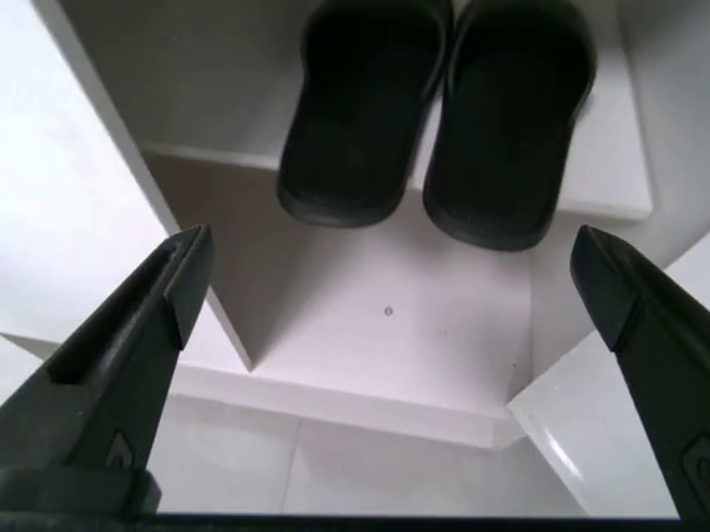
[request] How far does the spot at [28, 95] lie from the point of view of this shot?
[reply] Approx. 18.0 cm
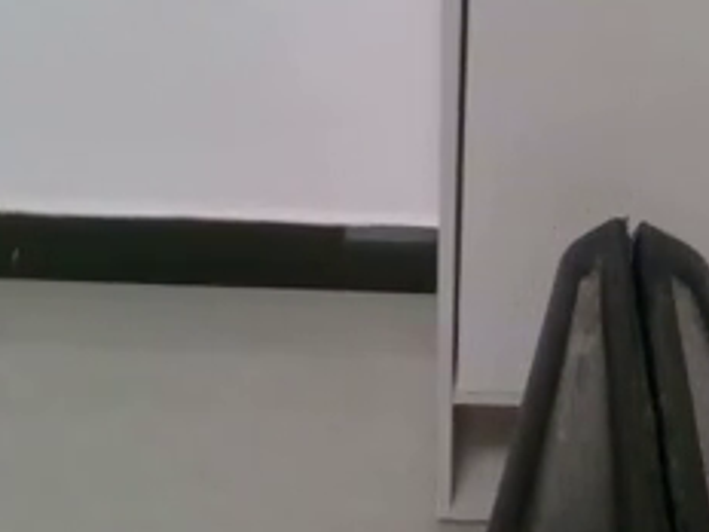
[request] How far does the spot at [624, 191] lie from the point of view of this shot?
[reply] Approx. 53.9 cm
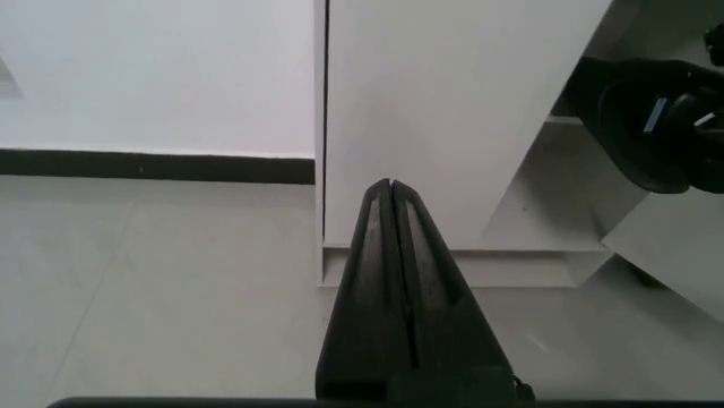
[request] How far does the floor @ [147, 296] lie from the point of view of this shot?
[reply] Approx. 63.8 cm
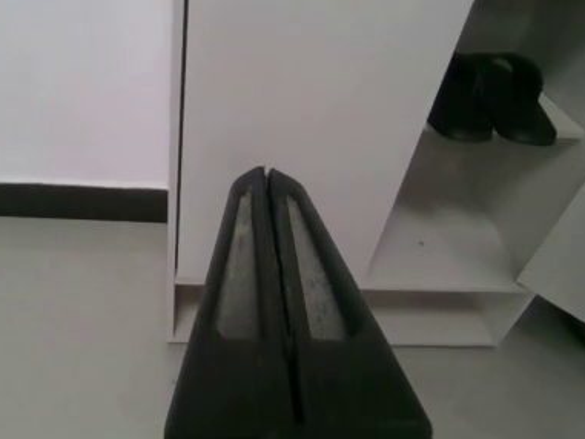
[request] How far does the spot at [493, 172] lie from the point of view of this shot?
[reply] Approx. 81.8 cm
